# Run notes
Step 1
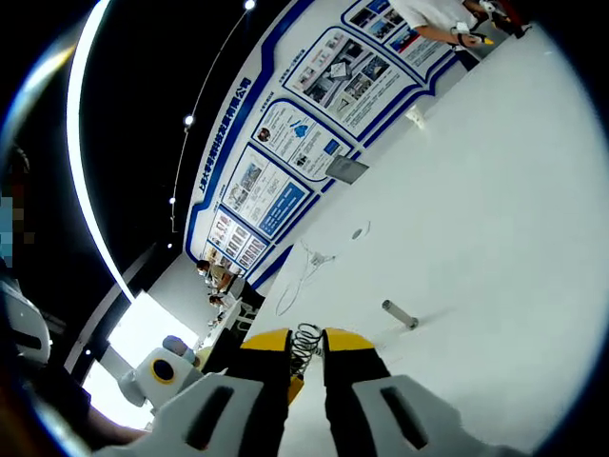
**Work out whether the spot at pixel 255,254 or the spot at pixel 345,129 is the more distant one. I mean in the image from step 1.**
the spot at pixel 255,254

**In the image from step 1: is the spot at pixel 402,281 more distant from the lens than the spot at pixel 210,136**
no

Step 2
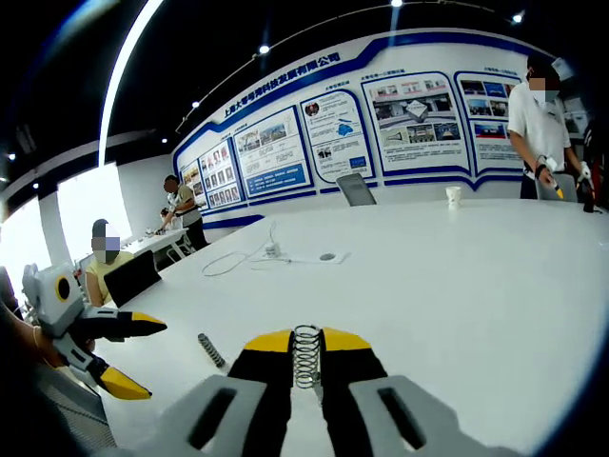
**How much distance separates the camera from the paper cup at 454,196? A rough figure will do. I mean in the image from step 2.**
0.6 m

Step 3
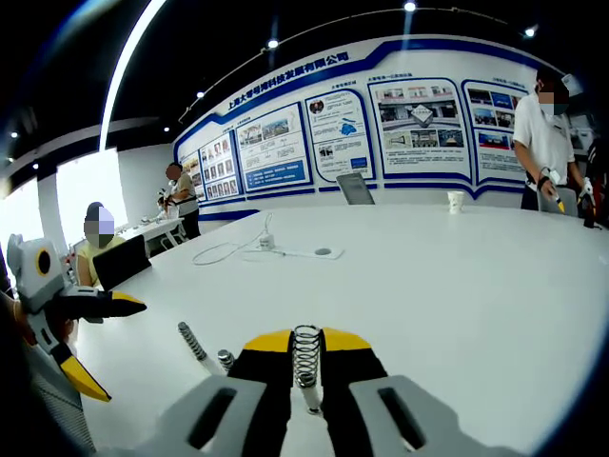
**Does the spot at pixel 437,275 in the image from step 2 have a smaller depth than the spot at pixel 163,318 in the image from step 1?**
yes

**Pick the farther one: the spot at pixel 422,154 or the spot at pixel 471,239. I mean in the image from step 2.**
the spot at pixel 422,154

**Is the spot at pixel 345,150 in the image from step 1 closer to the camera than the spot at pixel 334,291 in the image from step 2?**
no

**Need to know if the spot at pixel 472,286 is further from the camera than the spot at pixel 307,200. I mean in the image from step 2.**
no

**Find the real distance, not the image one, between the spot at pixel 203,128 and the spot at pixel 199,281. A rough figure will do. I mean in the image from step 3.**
3.8 m

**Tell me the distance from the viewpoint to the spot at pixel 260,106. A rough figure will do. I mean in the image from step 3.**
2.3 m

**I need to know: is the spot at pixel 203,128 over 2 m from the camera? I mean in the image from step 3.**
yes

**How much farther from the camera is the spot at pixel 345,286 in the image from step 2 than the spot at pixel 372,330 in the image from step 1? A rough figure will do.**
0.1 m

